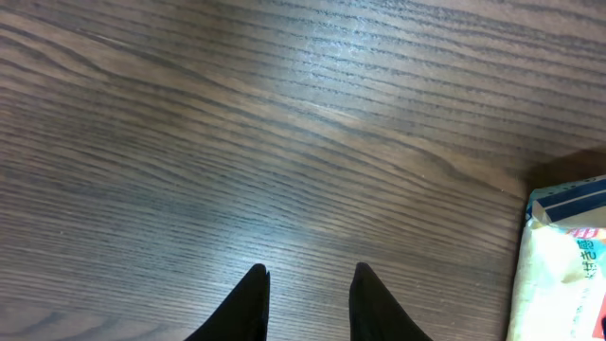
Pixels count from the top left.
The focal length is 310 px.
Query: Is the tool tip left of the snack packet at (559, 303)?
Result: yes
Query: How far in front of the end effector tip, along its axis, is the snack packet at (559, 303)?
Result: about 7.9 cm
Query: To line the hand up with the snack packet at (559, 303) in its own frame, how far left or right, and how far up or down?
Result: right: 17.8 cm and down: 10.4 cm
